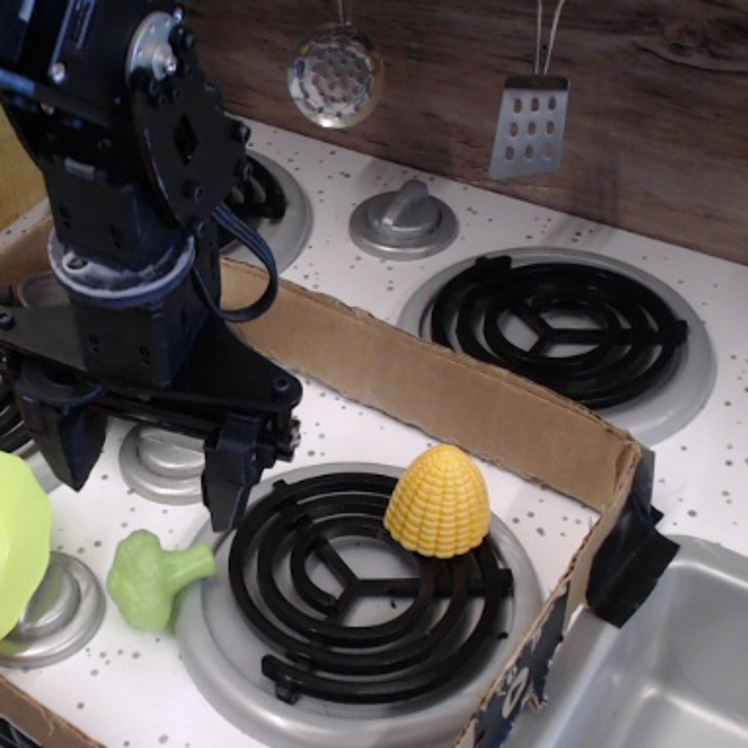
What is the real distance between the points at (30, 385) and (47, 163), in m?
0.093
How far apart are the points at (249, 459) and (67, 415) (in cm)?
6.6
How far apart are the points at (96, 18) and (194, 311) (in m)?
0.122
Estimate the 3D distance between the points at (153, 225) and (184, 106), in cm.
3.6
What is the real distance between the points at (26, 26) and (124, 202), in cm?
6.3
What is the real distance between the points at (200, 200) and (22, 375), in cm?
9.9
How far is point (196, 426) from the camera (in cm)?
36.9
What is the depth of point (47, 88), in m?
0.238
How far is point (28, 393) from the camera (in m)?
0.373
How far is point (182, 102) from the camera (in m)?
0.278
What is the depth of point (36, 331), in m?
0.367
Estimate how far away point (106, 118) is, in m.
0.261
